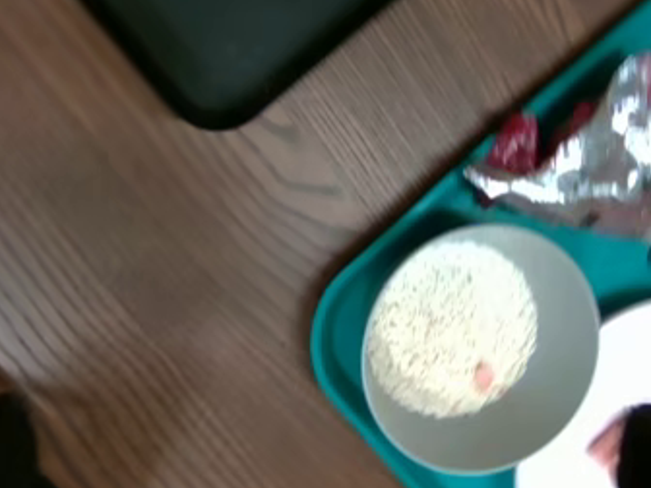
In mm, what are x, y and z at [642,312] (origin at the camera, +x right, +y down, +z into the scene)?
(176, 38, 351)

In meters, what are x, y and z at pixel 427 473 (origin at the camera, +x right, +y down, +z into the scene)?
(0.056, 0.126, 0.353)

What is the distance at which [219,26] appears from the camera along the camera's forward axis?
0.974 feet

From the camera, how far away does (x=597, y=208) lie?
0.32 metres

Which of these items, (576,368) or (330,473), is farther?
(330,473)

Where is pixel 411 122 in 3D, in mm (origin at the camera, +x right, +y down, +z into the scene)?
(45, -63, 324)

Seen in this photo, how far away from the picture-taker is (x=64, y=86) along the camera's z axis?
0.29m

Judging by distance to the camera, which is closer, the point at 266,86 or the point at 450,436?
the point at 266,86

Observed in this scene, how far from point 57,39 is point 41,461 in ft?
0.67

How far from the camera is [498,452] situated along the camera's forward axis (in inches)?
12.56

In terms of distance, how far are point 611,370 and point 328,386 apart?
0.17 m

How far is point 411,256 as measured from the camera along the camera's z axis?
1.056ft

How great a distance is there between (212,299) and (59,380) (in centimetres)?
8.3

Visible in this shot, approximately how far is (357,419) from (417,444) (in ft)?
0.11

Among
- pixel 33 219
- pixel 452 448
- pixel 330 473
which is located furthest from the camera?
pixel 330 473

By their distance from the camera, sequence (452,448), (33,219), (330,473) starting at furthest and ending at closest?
(330,473)
(452,448)
(33,219)

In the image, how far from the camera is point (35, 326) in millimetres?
305

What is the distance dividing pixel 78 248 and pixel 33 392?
74 millimetres

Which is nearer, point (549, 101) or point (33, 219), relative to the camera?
point (33, 219)

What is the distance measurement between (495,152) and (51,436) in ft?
0.86

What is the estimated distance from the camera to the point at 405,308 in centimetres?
32.8

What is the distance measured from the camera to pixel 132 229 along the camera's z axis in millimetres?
306

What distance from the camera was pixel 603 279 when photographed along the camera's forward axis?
357mm
